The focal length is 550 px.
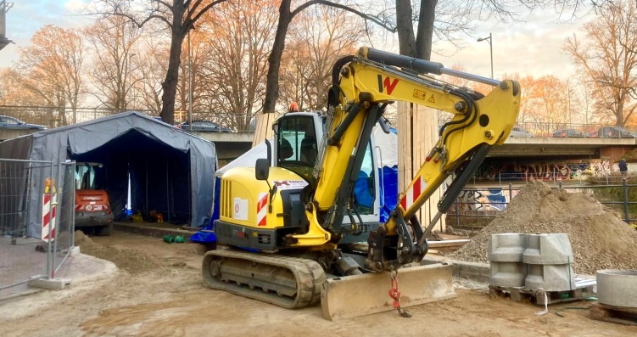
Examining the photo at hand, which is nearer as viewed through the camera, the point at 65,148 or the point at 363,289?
the point at 363,289

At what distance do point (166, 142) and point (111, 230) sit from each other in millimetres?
3835

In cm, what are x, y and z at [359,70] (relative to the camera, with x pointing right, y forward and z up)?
(53, 710, 127)

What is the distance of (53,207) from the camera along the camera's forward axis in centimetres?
922

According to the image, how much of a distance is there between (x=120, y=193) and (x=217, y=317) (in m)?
16.5

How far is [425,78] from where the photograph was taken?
6.38m

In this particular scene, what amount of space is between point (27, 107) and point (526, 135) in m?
37.5

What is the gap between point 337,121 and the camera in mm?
7361

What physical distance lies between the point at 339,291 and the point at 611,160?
1911 inches

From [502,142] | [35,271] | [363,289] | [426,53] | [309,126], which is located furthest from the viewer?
[426,53]

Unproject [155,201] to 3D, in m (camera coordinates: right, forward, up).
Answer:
(-6.24, 21.26, -1.27)

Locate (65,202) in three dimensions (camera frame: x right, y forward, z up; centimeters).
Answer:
(-518, 1141, -70)

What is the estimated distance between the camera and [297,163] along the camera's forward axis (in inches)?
331

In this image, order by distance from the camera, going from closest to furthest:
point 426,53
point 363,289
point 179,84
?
point 363,289 < point 426,53 < point 179,84

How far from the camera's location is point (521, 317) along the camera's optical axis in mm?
6634

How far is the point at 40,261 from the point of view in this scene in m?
11.0

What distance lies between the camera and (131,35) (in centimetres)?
4733

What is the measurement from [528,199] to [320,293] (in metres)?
5.39

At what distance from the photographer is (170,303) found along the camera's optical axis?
7.88 meters

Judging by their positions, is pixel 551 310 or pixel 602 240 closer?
pixel 551 310

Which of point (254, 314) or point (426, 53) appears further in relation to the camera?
point (426, 53)

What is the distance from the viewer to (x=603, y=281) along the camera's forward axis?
6.27 meters

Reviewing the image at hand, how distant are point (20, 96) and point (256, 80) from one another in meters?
28.7
